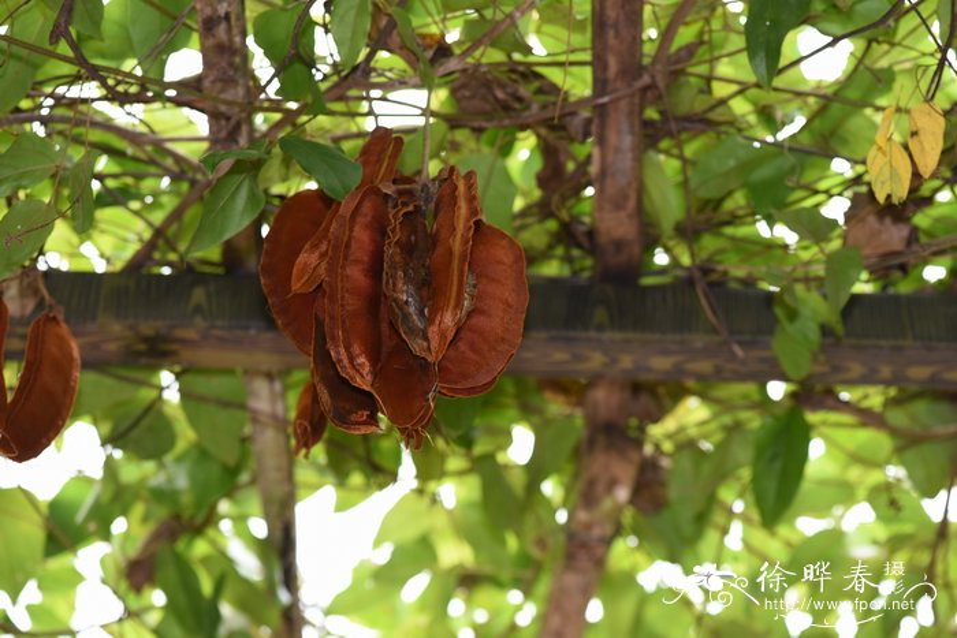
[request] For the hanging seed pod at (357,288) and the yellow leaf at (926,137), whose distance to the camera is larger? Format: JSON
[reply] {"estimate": "yellow leaf"}
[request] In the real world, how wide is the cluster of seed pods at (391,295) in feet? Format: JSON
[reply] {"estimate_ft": 0.6}
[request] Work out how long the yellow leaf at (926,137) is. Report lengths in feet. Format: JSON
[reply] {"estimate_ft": 0.2}
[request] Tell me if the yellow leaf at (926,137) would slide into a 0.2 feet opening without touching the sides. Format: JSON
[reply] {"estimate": true}
